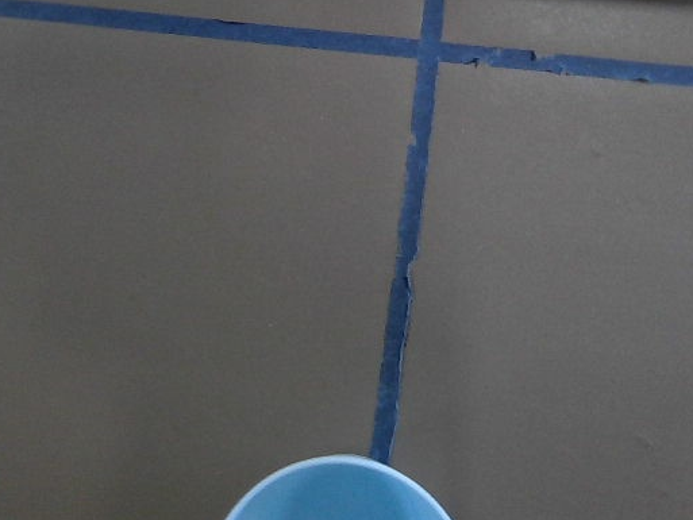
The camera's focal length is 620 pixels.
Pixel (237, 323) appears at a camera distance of 272 millimeters.
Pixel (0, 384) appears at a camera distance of 269 millimeters.
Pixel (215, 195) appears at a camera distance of 282 millimeters.
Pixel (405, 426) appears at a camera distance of 264 millimeters.
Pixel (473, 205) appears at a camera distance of 279 millimeters.
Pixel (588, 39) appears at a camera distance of 292 millimeters.
